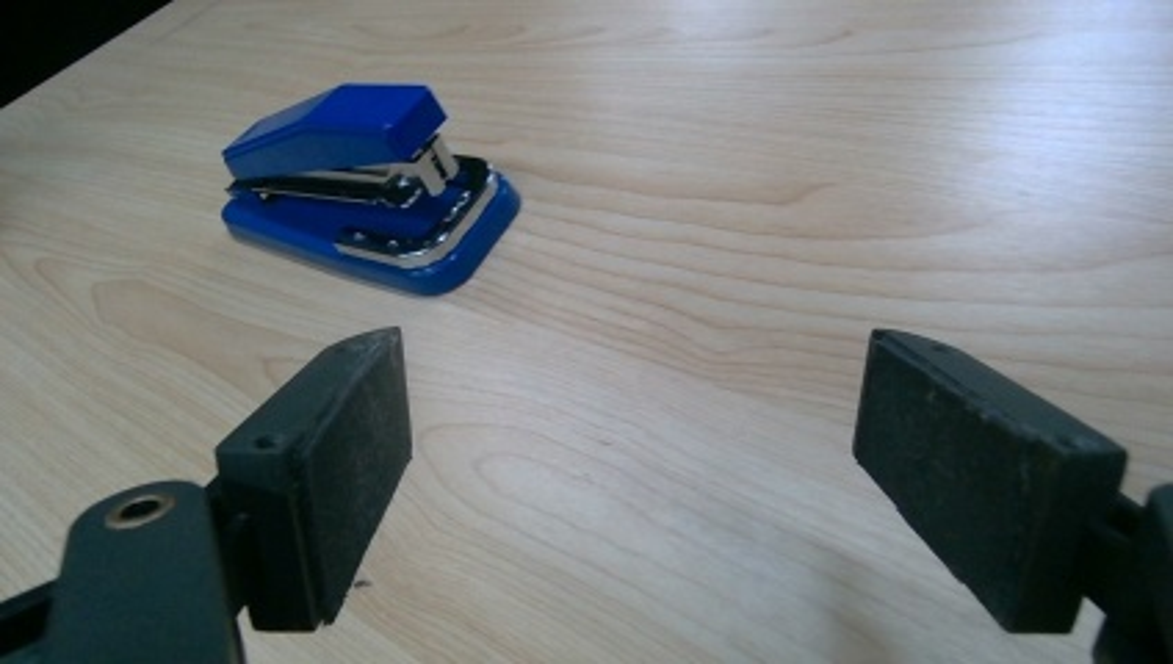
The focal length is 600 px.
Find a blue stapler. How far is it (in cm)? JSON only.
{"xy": [355, 195], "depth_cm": 21.5}
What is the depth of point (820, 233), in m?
0.184
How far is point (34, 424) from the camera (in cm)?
22.0
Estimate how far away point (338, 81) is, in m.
0.342
